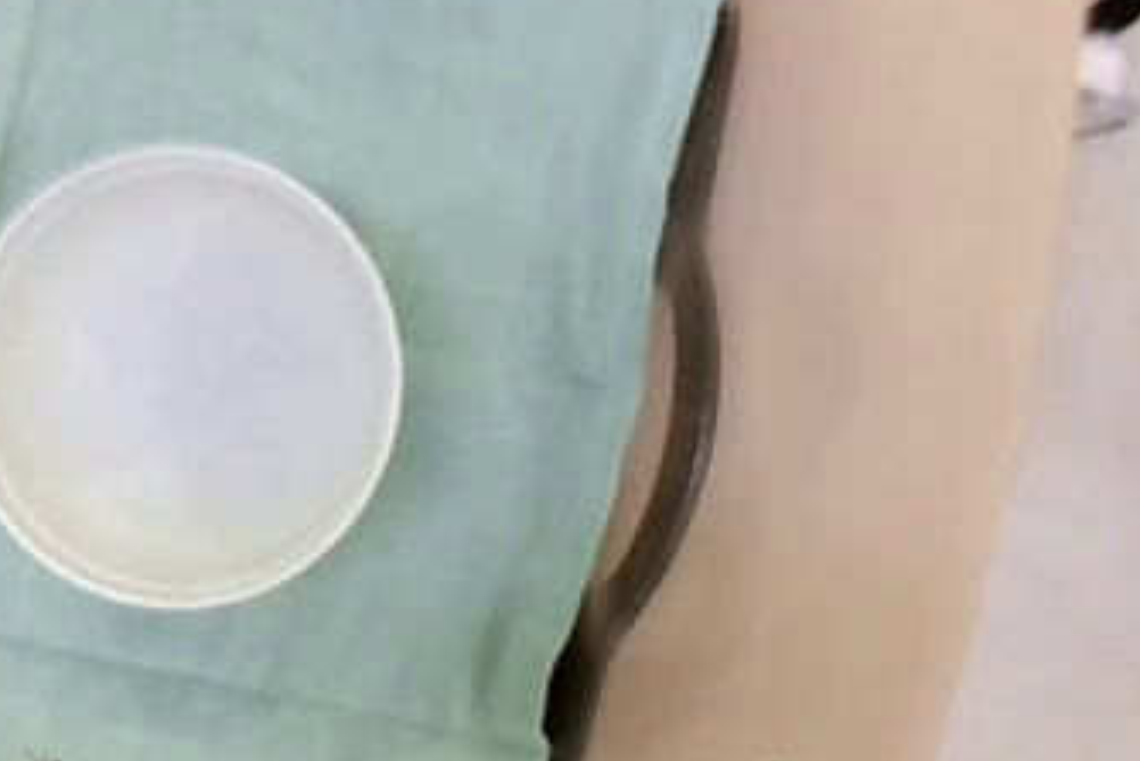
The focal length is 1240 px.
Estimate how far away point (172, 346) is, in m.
0.343
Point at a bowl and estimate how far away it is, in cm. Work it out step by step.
Position in the image: (182, 370)
Opposite edges: (177, 148), (177, 609)
Apparent span = 609 - 148 = 461 px
True span ≈ 12.3 cm
Depth = focal length * true span / apparent span = 1240 * 12.3 / 461 = 33.1 cm
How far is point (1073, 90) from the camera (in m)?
0.341
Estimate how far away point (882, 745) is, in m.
0.361
